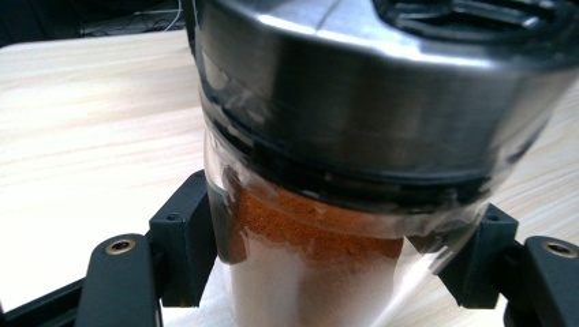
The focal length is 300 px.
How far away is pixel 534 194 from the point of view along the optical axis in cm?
26.4

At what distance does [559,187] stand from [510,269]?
0.29 meters

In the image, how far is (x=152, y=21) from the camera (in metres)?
1.86

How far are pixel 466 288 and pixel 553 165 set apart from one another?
31.6 cm

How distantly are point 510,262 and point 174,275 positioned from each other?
80 millimetres

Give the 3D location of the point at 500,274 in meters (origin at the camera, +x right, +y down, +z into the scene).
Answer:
(0.051, 0.027, 0.071)

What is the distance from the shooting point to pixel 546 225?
23.8 cm

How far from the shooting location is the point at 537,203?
0.839 feet

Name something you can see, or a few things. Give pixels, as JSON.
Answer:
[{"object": "clear spice jar", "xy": [321, 225]}]

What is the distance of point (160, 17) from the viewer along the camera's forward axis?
6.134 ft

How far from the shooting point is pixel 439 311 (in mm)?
177

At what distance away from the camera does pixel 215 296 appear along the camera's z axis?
6.74 inches

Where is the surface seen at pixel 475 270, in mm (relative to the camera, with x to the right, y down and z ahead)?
(46, 26, 73)

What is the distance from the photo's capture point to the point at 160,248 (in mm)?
70
